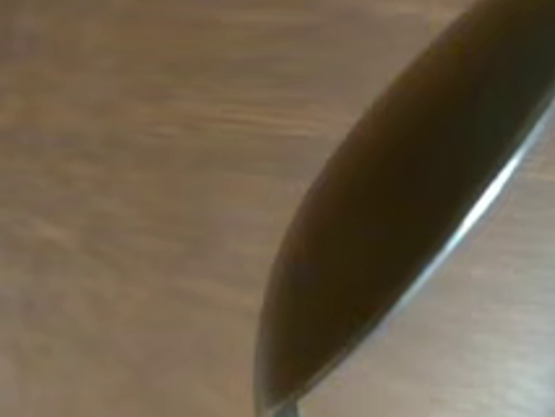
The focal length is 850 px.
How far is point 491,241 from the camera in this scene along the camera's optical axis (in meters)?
0.173

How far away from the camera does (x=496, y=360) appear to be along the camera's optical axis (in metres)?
0.183

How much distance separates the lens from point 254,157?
16.5 cm

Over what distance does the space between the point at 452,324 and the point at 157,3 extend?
8.8cm

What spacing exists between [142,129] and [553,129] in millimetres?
80

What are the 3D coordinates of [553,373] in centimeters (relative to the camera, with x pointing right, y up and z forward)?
(6.2, -3.7, 18.5)

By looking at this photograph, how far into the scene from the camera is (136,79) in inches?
6.24

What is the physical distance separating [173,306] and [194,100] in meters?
0.042

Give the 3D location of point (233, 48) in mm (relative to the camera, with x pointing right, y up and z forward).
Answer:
(-8, 29, 158)

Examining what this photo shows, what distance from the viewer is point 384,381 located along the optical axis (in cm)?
18.3

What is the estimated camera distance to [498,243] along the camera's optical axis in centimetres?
17.4

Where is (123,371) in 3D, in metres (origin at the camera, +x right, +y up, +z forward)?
(-0.032, -0.034, 0.177)

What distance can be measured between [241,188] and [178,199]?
0.012 metres

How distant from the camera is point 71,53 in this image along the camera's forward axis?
0.156 metres

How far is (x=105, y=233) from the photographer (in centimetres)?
16.7

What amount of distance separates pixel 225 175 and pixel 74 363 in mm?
51

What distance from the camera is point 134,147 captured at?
162 millimetres

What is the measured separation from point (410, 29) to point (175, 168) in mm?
51
